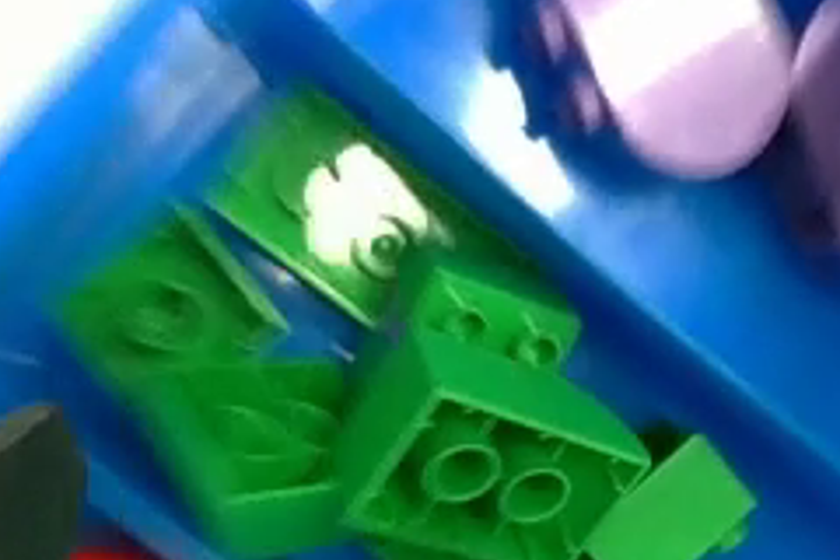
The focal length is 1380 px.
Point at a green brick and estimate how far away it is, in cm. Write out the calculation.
Position in the image: (477, 456)
Edges: (351, 418), (611, 502)
Size in pixels = sqrt((611 - 351)^2 + (502 - 418)^2) = 273 px
True size: about 5.1 cm
Depth = focal length * true size / size in pixels = 1380 * 5.1 / 273 = 25.8 cm
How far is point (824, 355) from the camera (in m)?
0.31
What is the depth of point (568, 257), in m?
0.25
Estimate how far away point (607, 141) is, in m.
0.30
